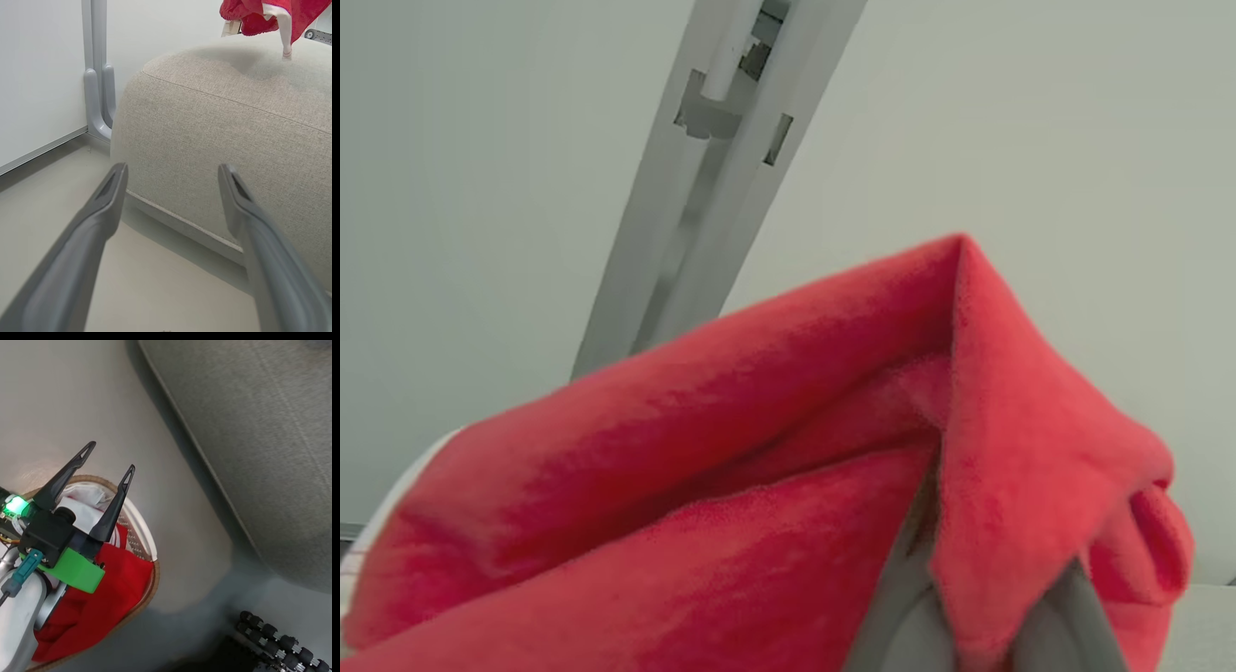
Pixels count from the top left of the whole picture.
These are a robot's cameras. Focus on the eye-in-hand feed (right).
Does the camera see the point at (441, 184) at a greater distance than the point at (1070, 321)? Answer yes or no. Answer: No.
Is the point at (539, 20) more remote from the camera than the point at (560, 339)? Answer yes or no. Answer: No.
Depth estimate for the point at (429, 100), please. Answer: 43 cm.
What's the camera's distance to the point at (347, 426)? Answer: 55 cm.
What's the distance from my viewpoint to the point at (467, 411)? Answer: 56 cm.
